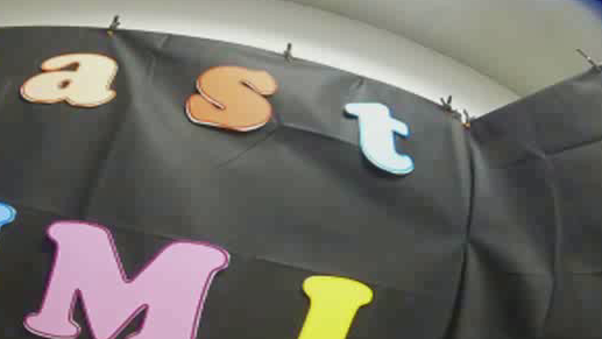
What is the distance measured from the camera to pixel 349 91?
38.94 inches

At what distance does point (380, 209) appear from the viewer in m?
0.846

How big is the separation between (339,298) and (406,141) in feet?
1.774

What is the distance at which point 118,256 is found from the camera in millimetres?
587

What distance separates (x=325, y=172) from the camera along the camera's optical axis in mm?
823

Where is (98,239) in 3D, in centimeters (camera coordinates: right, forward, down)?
(-38.7, 58.3, 14.4)

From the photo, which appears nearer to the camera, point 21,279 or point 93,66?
point 21,279

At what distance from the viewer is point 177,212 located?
0.663m

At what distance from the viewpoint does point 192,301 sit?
60.2 cm

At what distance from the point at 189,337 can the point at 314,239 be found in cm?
35.1

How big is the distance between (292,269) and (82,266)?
1.410ft

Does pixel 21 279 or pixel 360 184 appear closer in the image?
pixel 21 279

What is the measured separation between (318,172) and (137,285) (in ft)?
1.587

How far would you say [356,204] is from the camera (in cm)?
82.4

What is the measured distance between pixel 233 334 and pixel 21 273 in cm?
46.7

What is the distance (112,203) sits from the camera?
0.626 metres

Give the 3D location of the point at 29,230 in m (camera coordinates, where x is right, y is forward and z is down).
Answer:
(-0.540, 0.547, 0.114)

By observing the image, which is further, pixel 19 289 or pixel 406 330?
pixel 406 330

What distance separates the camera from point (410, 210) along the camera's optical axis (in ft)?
2.901

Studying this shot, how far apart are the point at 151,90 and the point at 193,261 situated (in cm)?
47.0

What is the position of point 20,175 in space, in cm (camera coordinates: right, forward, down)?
(-58.2, 58.2, -2.5)
